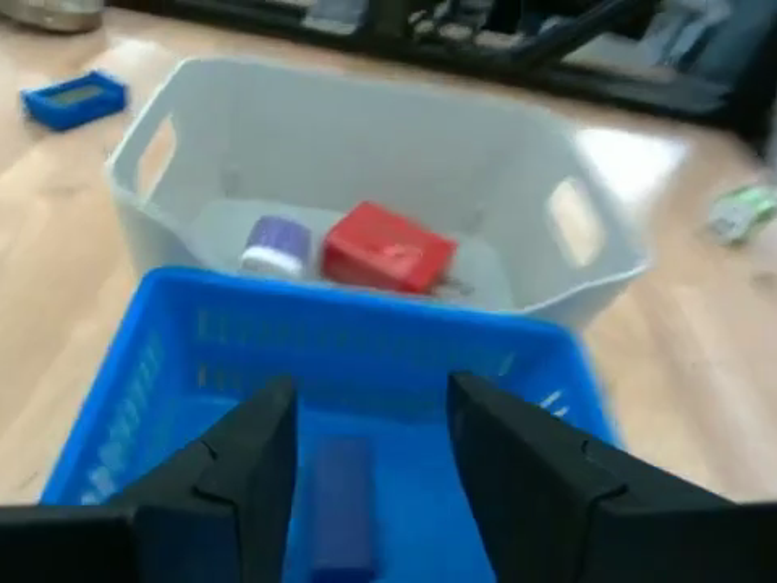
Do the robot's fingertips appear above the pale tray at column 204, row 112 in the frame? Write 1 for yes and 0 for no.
0.
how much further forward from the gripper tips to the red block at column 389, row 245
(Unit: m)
Approx. 0.15 m.
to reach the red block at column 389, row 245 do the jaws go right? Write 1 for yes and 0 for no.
1
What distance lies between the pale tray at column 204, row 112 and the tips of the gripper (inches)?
That's about 8 in.
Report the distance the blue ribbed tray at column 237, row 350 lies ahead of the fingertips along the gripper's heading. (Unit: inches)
3 in from the fingertips.
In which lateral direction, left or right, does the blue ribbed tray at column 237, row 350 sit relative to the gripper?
Left, no doubt.
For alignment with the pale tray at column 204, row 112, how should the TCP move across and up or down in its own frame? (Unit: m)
To center the pale tray at column 204, row 112 on the tool axis, the gripper moves 0.07 m to the left and 0.05 m up.
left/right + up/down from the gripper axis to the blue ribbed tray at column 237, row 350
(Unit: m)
Move the gripper 0.04 m to the left and 0.03 m down.
